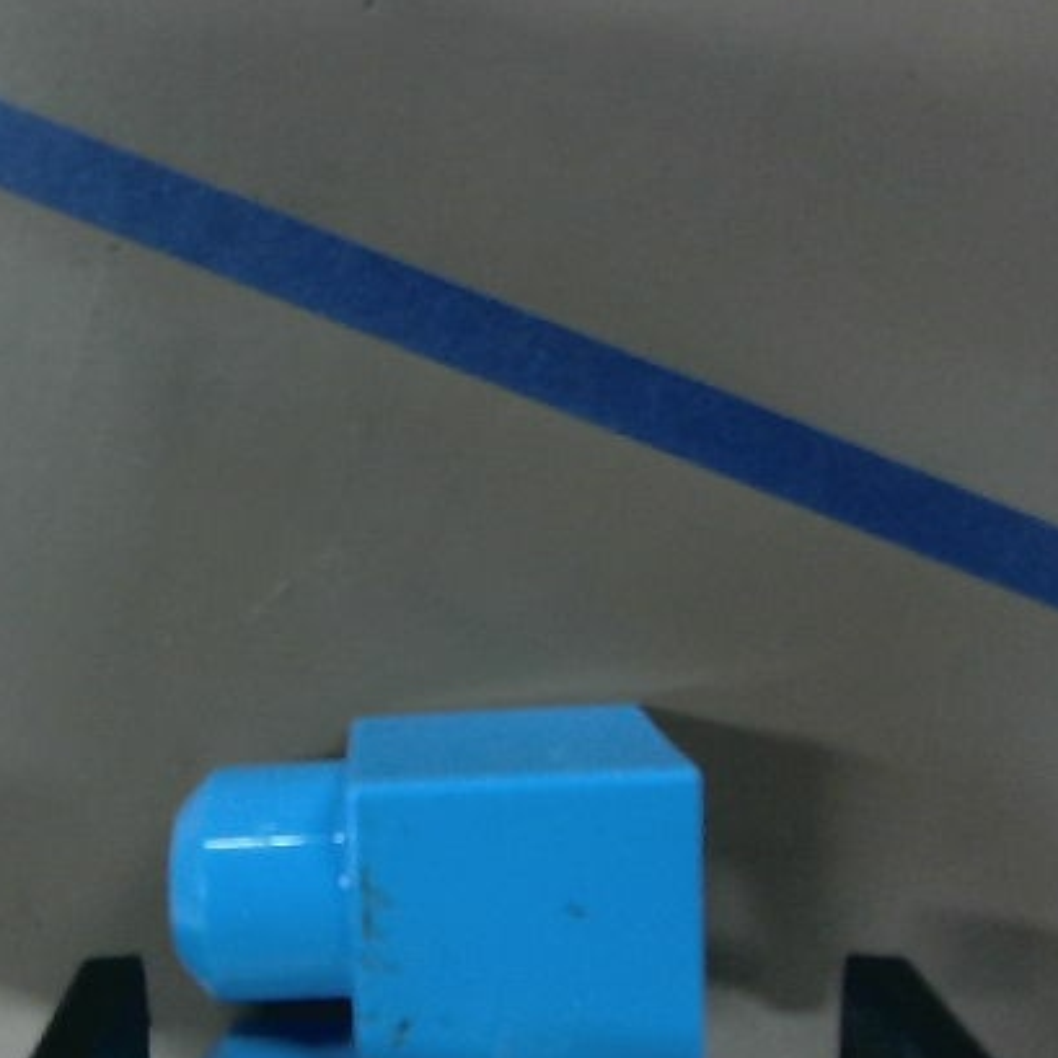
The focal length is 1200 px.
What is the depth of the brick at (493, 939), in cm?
12.5
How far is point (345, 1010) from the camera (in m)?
0.143
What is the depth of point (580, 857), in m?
0.118
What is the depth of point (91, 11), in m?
0.143
